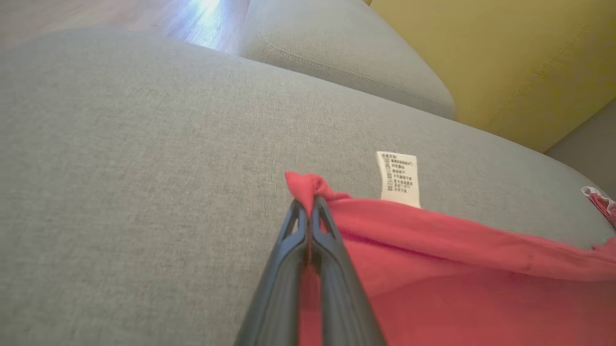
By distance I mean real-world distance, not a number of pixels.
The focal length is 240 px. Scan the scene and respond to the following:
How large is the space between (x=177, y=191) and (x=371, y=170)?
0.154 metres

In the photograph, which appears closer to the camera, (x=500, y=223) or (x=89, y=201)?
(x=89, y=201)

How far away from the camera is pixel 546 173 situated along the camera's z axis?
0.363m

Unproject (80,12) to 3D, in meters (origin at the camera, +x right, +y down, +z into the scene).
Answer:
(-0.949, -0.714, 0.912)

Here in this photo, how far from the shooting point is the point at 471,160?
293mm

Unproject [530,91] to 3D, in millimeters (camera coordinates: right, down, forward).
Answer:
(520, -214, 524)

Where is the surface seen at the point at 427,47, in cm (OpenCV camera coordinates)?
(41.9, -47.6, 80.6)

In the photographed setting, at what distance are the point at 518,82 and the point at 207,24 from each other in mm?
1384

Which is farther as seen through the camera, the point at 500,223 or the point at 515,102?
the point at 515,102

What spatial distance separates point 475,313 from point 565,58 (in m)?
0.648

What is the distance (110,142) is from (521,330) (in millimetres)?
308

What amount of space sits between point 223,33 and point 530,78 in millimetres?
1306

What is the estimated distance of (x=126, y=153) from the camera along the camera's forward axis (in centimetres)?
15.1

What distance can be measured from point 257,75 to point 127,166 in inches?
7.15

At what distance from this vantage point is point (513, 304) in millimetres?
163

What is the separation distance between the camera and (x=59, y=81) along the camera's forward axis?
0.177 m

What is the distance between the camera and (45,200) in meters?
0.118

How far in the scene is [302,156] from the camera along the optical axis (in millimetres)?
197

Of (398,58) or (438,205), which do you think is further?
(398,58)

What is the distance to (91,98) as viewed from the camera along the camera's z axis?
174 mm

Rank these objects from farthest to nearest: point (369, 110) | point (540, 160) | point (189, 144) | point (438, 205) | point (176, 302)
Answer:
point (540, 160) > point (369, 110) > point (438, 205) > point (189, 144) > point (176, 302)

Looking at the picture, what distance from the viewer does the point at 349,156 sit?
0.706ft

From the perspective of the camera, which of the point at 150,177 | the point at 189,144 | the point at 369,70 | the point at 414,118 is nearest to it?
the point at 150,177
